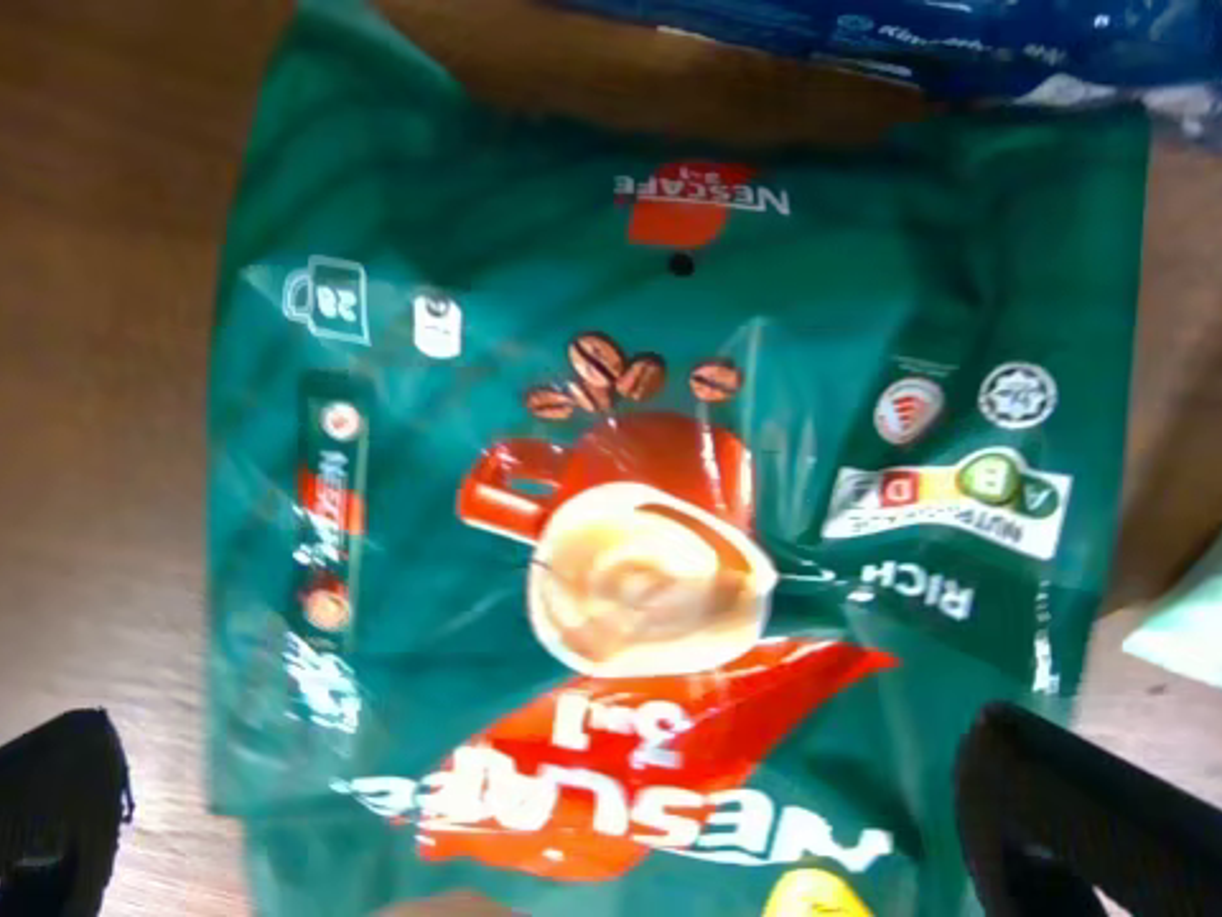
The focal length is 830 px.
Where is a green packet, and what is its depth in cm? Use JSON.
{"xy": [668, 398], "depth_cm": 17.3}
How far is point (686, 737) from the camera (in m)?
0.20
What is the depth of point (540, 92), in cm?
22.5
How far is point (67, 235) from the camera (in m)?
0.24
